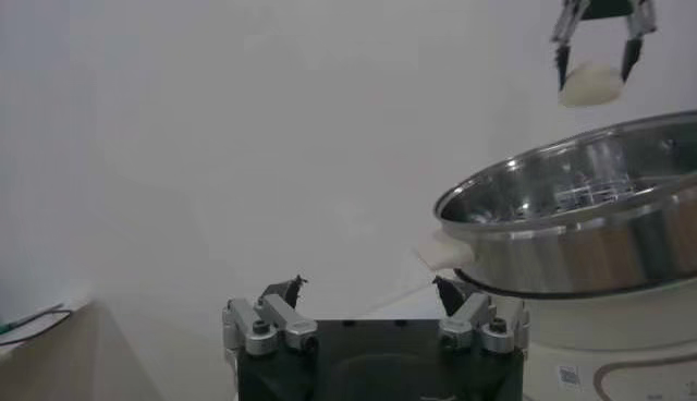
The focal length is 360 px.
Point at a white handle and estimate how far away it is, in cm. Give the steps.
Location: (443, 252)
Edges: (428, 267), (460, 241)
Apparent size = √((460 - 428)² + (267 - 241)²) = 41 px
Actual size ≈ 4.3 cm
Distance from the camera = focal length × actual size / apparent size = 360 × 4.3 / 41 = 37.8 cm
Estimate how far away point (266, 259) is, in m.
0.712
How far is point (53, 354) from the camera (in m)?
0.703
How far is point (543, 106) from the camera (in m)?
0.702
